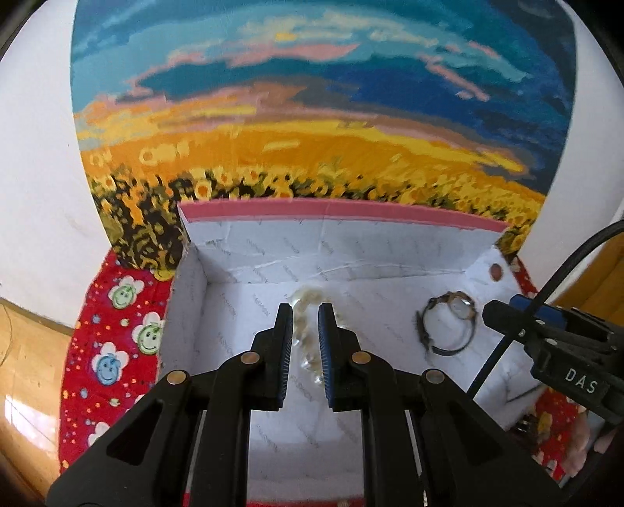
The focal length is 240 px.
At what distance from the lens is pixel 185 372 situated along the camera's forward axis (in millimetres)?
71

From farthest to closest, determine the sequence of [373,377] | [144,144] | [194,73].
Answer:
[144,144]
[194,73]
[373,377]

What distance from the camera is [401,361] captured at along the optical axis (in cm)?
16.7

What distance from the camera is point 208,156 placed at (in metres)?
0.15

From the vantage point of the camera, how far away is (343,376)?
7.3cm

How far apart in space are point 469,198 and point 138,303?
324 mm

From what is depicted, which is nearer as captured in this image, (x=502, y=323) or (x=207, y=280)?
(x=502, y=323)

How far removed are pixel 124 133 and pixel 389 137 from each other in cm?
19.2

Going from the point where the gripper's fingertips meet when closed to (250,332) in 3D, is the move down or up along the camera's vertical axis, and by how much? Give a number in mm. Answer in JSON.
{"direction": "down", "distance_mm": 30}

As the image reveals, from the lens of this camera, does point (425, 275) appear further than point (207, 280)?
Yes

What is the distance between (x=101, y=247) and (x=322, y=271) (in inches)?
11.91

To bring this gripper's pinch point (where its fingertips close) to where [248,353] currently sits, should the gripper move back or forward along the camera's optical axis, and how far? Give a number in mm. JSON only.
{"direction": "back", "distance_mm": 48}

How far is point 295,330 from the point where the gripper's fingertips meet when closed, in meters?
0.06

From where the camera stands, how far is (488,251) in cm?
19.7

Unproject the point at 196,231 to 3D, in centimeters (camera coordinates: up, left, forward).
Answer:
(1.3, 7.5, 15.6)

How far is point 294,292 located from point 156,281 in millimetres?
136

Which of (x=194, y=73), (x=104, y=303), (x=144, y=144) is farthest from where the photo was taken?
(x=104, y=303)

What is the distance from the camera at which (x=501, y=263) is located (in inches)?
7.18

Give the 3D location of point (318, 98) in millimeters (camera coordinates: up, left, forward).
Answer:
(94, -9, 129)

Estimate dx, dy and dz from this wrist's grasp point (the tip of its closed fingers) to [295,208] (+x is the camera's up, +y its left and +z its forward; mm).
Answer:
(61, 6, 20)

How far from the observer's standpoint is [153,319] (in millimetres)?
175

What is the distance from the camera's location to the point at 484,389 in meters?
0.14

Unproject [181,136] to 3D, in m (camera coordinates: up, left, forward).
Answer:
(0.077, 0.083, 0.135)

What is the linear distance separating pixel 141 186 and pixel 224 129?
0.08 metres

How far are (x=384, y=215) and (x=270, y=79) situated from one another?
0.12 metres

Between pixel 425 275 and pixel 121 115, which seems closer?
pixel 121 115

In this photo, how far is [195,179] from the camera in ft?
0.52
